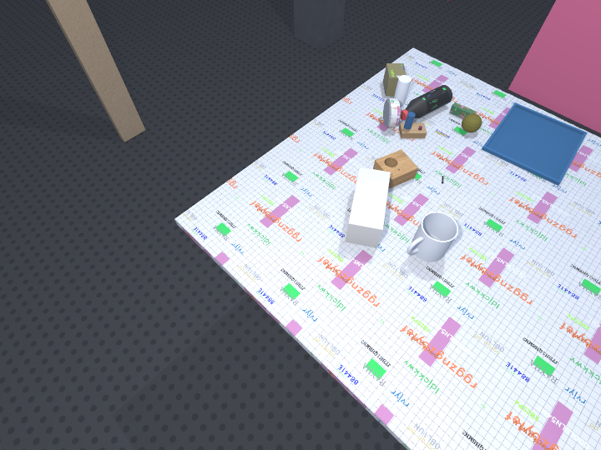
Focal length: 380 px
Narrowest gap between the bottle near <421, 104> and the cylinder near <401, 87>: 32mm
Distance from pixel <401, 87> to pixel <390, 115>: 136mm
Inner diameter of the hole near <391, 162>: 37mm
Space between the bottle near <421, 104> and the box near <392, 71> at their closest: 65mm
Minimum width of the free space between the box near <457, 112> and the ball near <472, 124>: 10mm
